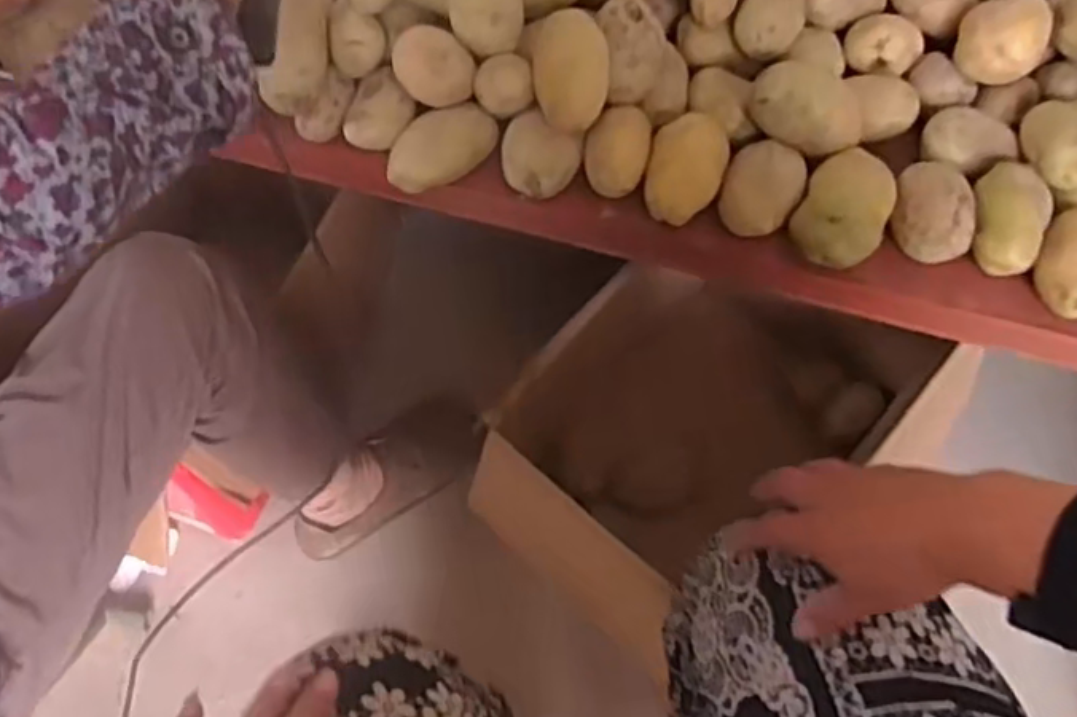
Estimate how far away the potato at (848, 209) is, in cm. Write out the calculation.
Opposite edges: (870, 152), (816, 266)
Physical span ≈ 9.4 cm
Span in the image = √((870 - 816)² + (266 - 152)²) = 126 px
Focal length ≈ 930 px
Distance from the camera = focal length × physical span / span in the image = 930 × 9.4 / 126 = 69.4 cm
